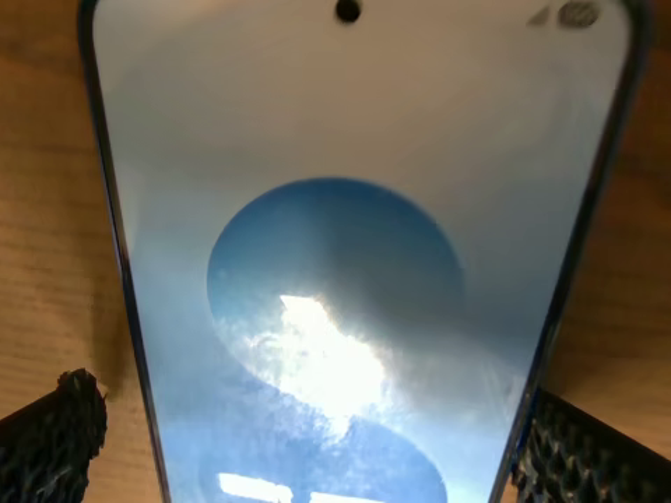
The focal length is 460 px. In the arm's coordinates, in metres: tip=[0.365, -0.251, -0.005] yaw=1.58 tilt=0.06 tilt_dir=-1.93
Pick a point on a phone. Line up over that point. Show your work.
Phone: pixel (359, 144)
Where the gripper would land: (300, 412)
Error right in the image ≈ 0.010 m
Error up in the image ≈ 0.057 m
Image right, in the arm's axes = (cos(yaw), sin(yaw)) = (cos(1.58), sin(1.58)) = (-0.009, 1.000)
Image up, in the arm's axes = (-sin(yaw), cos(yaw)) = (-1.000, -0.009)
Move = error right × image right + error up × image up = 0.010 × (-0.009, 1.000) + 0.057 × (-1.000, -0.009) = (-0.057, 0.009) m
New position = tip + move = (0.365, -0.251) + (-0.057, 0.009) = (0.308, -0.242) m
Distance to move = √((-0.057)² + 0.009²) = 0.058 m
Lined up before moving (within 0.02 m)? 0.058 ≥ 0.02, so no
